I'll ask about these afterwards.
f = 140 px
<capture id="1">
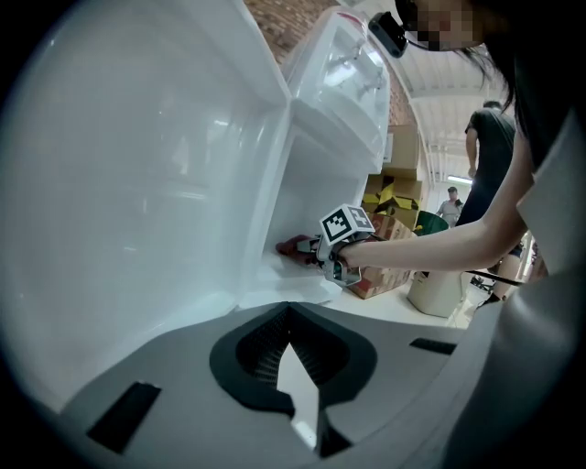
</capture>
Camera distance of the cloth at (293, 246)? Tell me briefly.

Depth: 39.6 centimetres.

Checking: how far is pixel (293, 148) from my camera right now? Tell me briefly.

It's about 26.9 centimetres away.

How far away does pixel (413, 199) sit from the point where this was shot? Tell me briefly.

Roughly 50.1 centimetres.

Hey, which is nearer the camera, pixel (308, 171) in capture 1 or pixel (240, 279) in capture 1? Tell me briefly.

Closer: pixel (240, 279) in capture 1

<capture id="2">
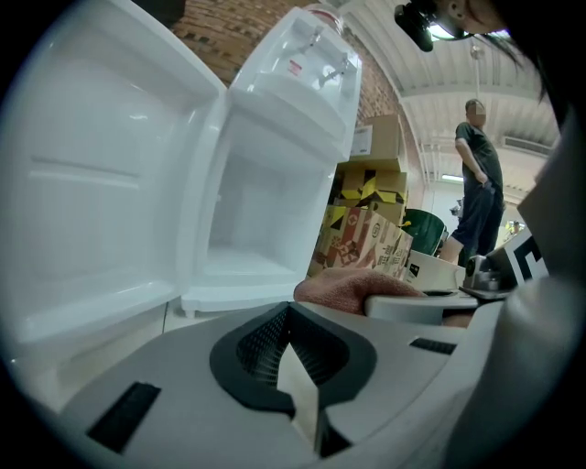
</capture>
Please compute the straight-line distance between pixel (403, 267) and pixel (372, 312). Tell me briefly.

About 88.1 centimetres.

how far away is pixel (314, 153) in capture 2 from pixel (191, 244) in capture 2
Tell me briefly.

roughly 31.3 centimetres

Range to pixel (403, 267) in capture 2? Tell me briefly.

About 72.0 centimetres.

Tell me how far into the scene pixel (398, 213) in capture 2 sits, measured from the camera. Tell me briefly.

Approximately 50.1 centimetres.

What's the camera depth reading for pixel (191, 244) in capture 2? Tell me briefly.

The depth is 18.6 centimetres.

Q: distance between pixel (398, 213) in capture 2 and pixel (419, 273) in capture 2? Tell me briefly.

Somewhere around 26.6 centimetres.

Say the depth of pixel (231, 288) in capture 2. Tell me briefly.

Roughly 26.5 centimetres.

